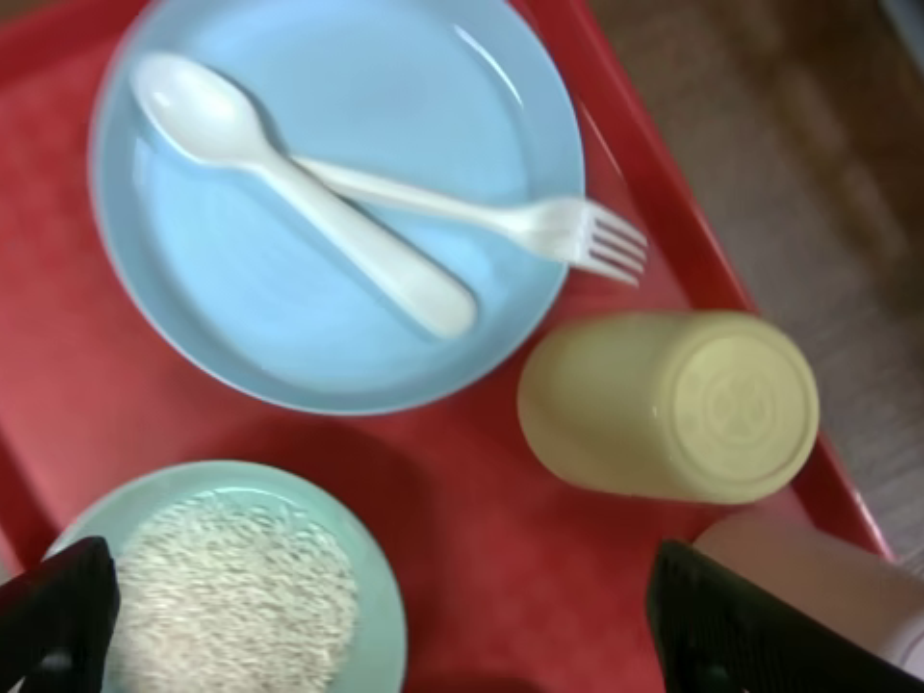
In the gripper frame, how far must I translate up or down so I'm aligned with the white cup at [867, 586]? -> 82 millimeters down
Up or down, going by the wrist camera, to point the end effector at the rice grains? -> down
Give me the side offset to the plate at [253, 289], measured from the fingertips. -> 51 millimeters to the left
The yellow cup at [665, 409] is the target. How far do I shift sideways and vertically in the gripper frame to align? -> 79 millimeters to the right, 20 millimeters down
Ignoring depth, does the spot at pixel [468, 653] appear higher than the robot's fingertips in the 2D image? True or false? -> false
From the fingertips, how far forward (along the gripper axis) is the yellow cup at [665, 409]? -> 80 millimeters
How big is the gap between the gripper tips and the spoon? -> 175 millimeters
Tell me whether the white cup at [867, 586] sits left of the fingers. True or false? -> false
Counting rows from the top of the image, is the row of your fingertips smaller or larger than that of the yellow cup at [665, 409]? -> larger
